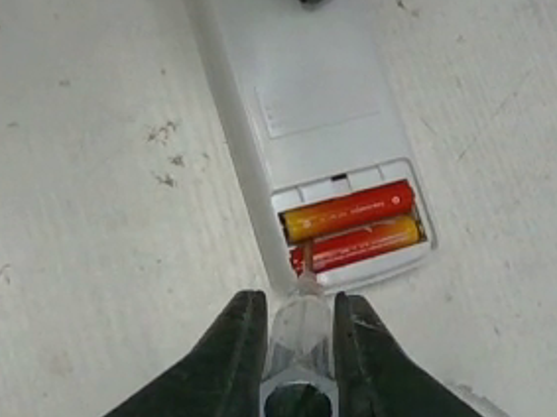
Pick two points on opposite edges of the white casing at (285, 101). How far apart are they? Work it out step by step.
True size: about 5.7 cm
Endpoints: (223, 120), (383, 72)
Size in the image = sqrt((383 - 223)^2 + (120 - 72)^2) = 167 px
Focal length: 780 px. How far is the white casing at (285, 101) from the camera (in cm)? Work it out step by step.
Distance = focal length * true size / size in the image = 780 * 5.7 / 167 = 26.6 cm
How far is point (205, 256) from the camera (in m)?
0.25
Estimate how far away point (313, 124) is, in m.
0.25
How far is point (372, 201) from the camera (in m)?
0.25
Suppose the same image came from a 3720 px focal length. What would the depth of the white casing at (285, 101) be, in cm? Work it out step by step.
Distance = focal length * true size / size in the image = 3720 * 5.7 / 167 = 127.0 cm
